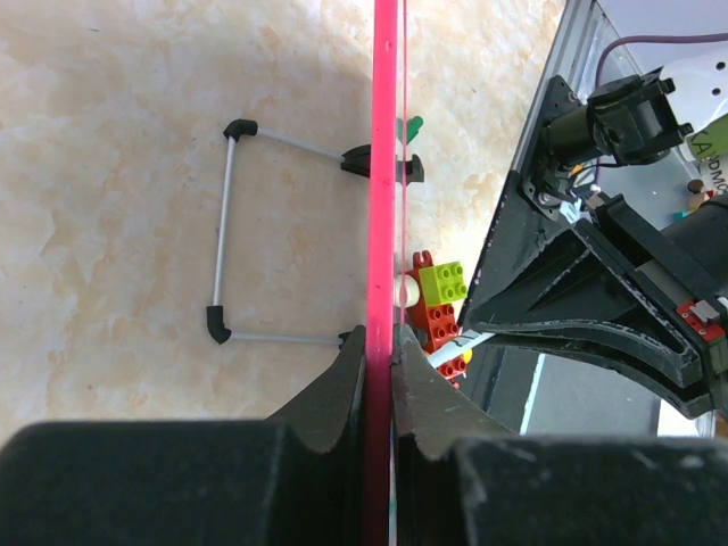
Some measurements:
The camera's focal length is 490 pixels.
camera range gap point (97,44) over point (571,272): 5cm
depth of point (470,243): 49cm
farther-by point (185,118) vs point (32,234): 6cm
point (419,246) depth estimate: 45cm
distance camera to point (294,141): 38cm
